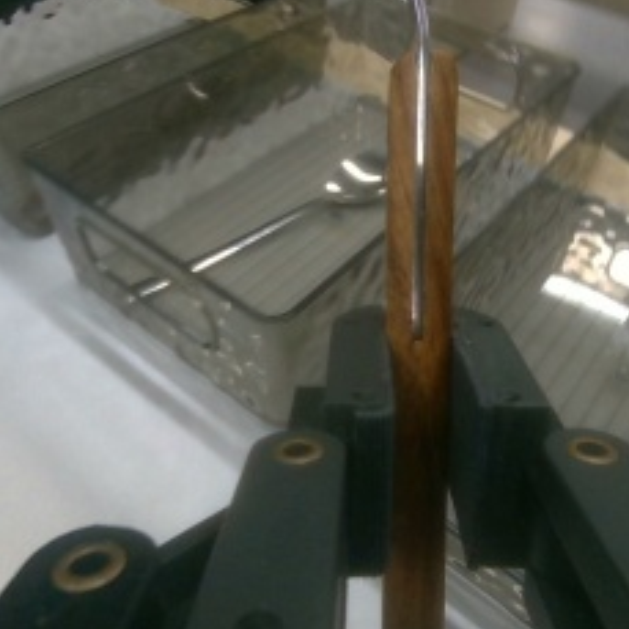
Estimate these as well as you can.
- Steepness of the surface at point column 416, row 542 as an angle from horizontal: 40°
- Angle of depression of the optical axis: 50°
